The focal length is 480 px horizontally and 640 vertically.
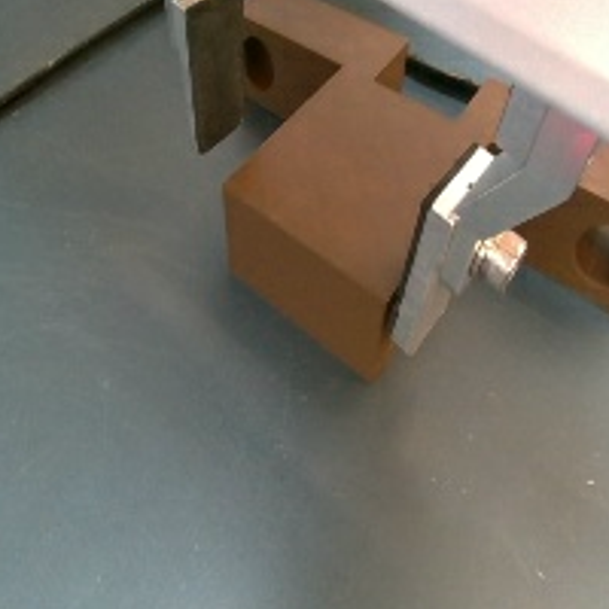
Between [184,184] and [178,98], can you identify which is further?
[178,98]

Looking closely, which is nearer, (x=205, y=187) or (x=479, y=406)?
(x=479, y=406)

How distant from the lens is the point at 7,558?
0.119 meters

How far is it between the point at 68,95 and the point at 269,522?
0.619ft

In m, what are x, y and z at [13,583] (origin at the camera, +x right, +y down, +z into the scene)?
(-0.074, 0.053, 0.116)

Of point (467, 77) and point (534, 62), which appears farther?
point (467, 77)

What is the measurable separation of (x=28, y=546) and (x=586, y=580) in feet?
0.473

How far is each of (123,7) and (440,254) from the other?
22.0cm

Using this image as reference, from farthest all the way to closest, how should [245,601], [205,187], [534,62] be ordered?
[205,187] → [245,601] → [534,62]

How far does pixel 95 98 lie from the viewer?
0.741 feet

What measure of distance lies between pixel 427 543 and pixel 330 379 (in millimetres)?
45

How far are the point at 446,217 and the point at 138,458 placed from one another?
9.7 cm

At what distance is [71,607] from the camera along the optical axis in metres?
0.114

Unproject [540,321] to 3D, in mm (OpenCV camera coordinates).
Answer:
(80, 4, 166)

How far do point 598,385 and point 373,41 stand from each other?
4.99 inches

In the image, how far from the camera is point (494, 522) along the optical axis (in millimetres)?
131

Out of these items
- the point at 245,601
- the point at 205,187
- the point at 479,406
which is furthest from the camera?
the point at 205,187

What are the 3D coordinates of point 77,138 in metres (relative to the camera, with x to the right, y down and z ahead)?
(-0.103, -0.057, 0.209)

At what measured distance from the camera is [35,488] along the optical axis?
12.8 cm

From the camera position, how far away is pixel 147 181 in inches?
7.71

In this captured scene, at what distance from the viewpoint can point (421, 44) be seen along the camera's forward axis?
0.787ft

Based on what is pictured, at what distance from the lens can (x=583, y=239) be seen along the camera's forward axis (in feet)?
0.558

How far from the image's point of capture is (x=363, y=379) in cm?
15.2
